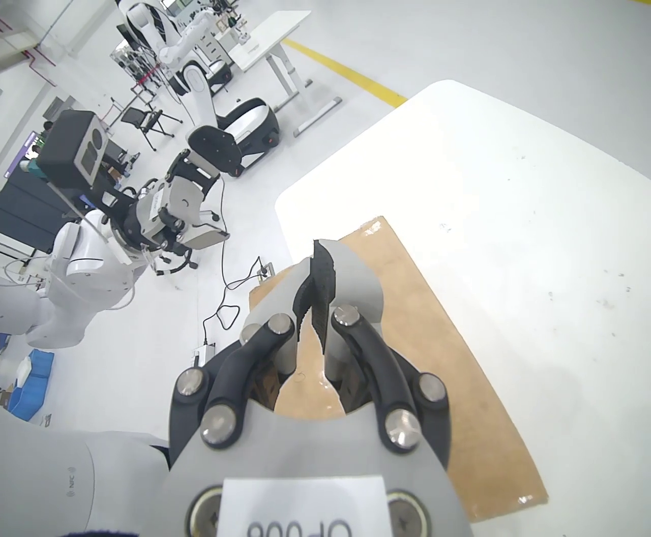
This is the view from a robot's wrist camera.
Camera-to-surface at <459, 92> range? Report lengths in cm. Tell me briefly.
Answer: Around 57.5cm.
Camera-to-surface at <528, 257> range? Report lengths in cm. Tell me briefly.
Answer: Around 35.4cm.
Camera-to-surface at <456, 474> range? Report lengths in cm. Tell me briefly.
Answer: Around 17.4cm.
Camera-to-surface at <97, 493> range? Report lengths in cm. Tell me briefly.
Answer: Around 31.6cm.
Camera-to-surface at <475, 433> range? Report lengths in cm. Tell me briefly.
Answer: Around 18.1cm.
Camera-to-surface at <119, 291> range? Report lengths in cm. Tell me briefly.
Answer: Around 34.3cm.
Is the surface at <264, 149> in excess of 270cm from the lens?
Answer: no
